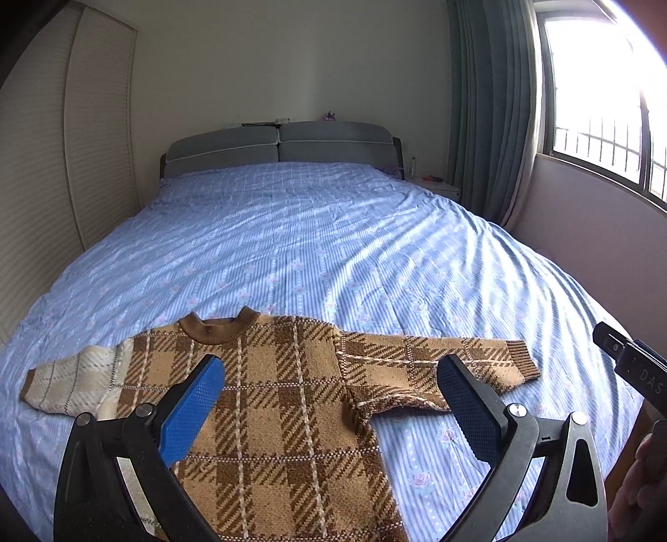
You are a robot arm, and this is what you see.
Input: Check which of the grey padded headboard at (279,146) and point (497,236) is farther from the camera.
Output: the grey padded headboard at (279,146)
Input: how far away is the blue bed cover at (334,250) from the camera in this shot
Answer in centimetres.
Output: 59.8 centimetres
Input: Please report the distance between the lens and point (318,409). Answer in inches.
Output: 10.7 inches
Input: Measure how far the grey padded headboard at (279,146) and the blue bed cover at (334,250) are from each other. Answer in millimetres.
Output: 1462 millimetres
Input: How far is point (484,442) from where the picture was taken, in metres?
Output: 0.063 metres
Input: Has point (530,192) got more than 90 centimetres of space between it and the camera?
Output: yes
